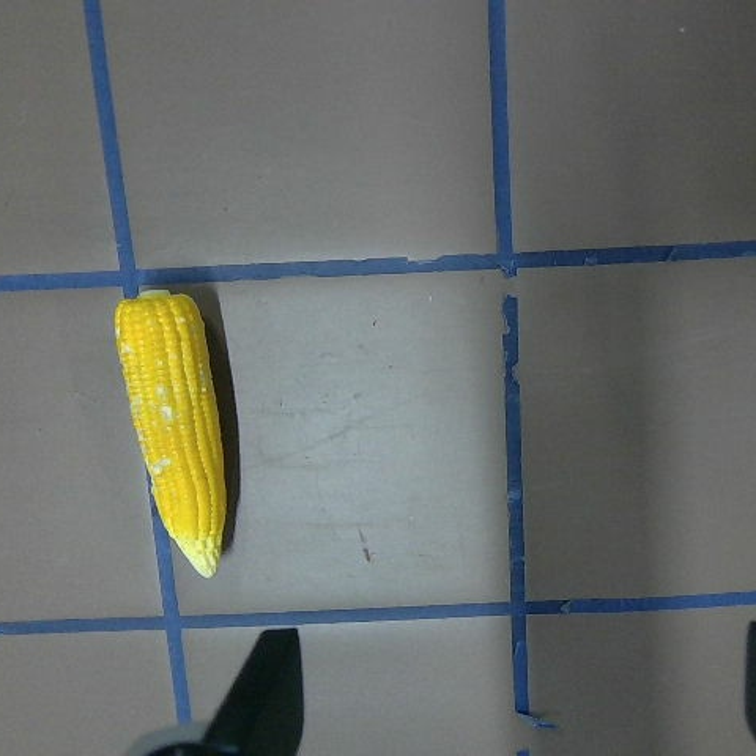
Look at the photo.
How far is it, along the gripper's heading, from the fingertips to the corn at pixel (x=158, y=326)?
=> About 27.1 cm.
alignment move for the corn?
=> 19.0 cm to the left / 5.9 cm up.
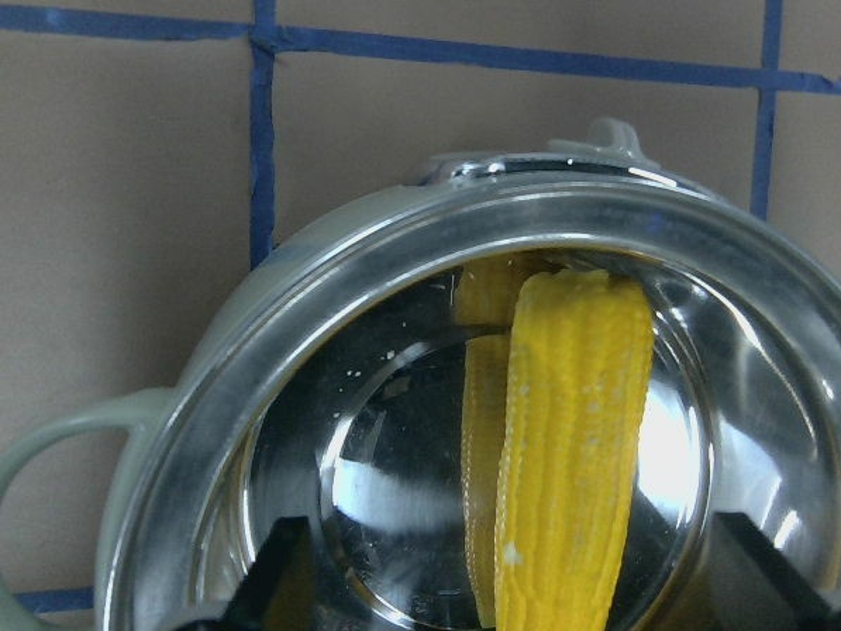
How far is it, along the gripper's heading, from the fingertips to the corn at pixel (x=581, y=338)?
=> About 5.0 cm.
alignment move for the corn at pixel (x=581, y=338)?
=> 2.7 cm to the right / 3.9 cm up.
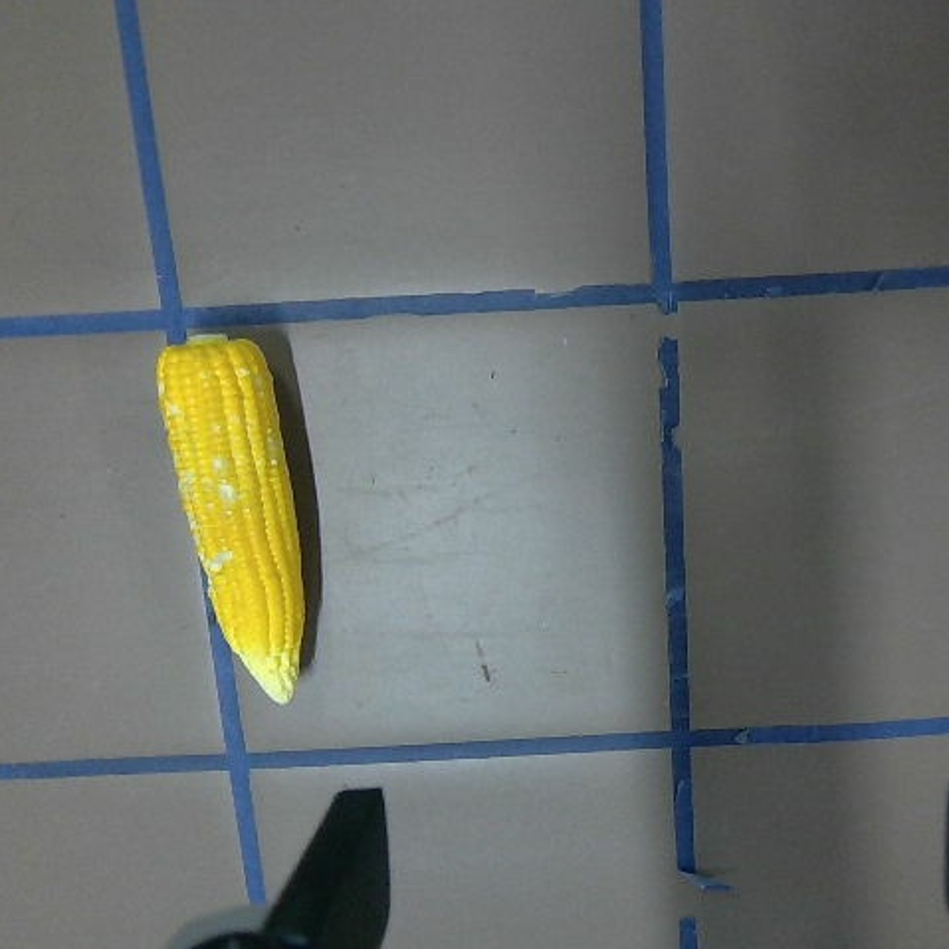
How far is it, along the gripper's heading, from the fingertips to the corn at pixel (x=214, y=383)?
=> About 25.9 cm.
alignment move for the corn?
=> 18.1 cm to the left / 7.1 cm up.
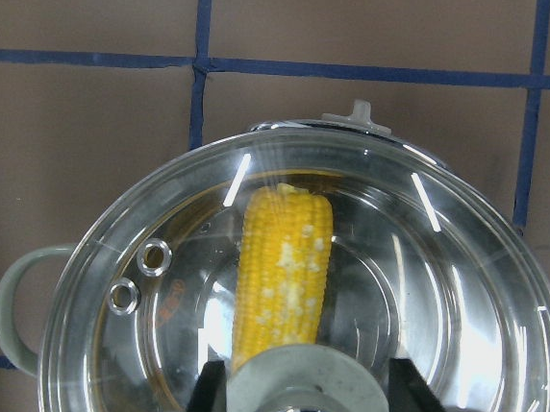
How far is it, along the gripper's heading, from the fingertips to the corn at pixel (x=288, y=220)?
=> About 8.1 cm.
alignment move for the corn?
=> 0.4 cm to the left / 4.9 cm up.
